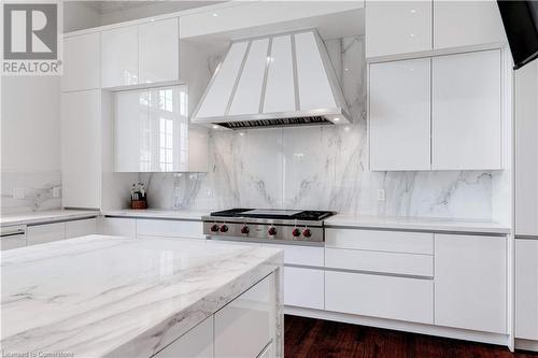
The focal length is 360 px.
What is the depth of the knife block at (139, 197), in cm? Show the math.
Edges: (138, 182), (139, 209)
Actual size: about 30.6 cm
Size in pixels = sqrt((139 - 138)^2 + (209 - 182)^2) = 27 px
Depth = focal length * actual size / size in pixels = 360 * 30.6 / 27 = 408.0 cm
